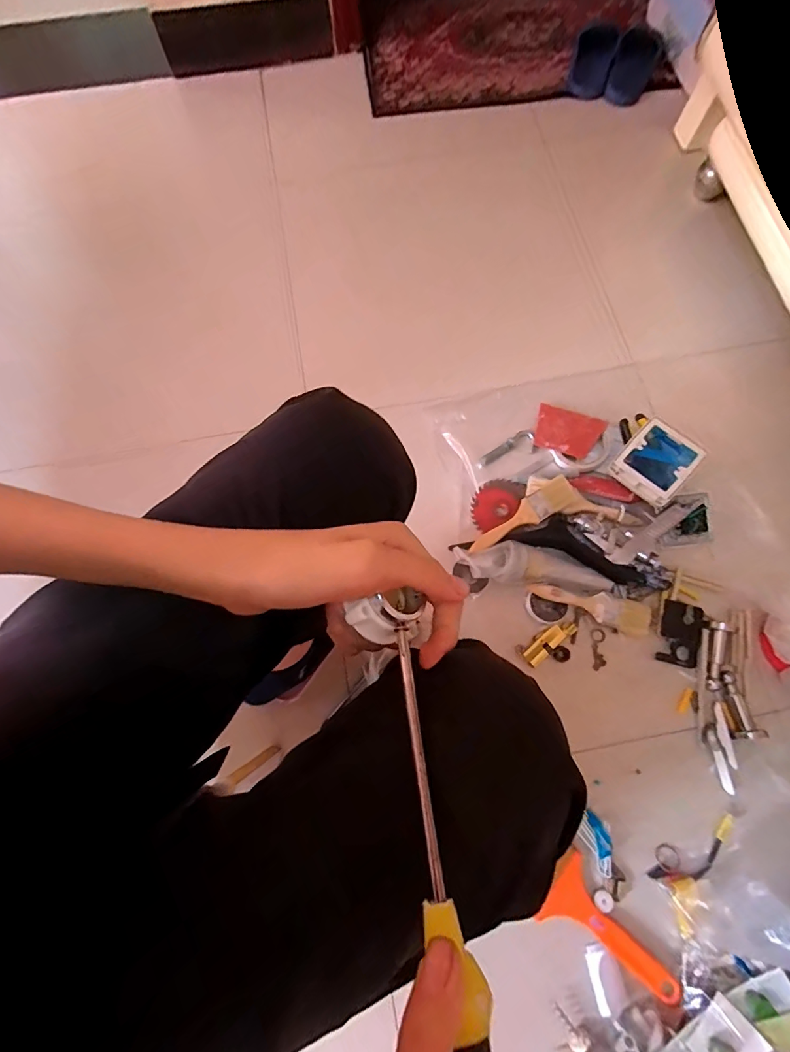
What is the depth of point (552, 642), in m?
0.655
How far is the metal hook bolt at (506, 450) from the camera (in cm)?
76.1
